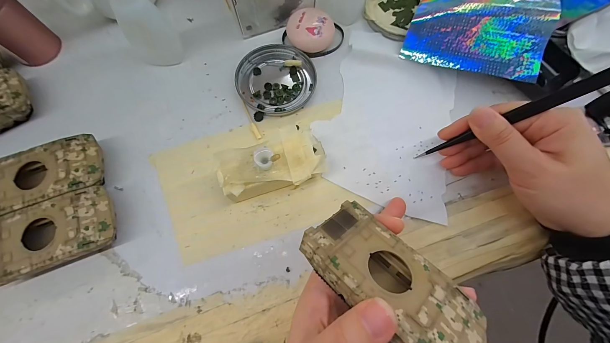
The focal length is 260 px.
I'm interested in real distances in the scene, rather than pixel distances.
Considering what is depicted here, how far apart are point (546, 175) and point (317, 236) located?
0.163 metres

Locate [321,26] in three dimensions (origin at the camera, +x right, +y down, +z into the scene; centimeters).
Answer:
(1.6, -14.5, 25.9)

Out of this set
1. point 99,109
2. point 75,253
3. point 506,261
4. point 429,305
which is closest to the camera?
point 429,305

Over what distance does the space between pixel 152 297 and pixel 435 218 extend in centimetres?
24.3

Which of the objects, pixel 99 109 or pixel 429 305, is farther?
pixel 99 109

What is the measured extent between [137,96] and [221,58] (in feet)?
0.305

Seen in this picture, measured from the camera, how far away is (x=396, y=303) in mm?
128

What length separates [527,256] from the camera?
0.222 meters

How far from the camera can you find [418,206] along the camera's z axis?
23.0cm

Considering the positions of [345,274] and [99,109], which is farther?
[99,109]

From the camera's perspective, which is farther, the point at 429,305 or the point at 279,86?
the point at 279,86

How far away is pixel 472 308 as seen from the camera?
0.447 ft

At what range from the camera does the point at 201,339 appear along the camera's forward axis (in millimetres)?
199

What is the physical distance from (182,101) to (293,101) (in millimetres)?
111

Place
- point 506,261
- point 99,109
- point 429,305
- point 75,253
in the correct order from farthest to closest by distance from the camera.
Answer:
point 99,109 > point 506,261 > point 75,253 > point 429,305

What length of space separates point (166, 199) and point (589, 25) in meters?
0.449

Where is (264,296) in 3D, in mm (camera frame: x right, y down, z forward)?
(-33, 101, 209)

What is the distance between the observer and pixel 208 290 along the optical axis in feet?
0.688

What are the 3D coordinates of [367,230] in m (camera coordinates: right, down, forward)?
(0.038, 0.036, 0.159)

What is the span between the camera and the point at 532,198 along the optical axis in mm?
185

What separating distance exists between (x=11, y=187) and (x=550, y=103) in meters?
0.413

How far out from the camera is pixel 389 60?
269mm

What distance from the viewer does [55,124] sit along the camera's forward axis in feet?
0.806
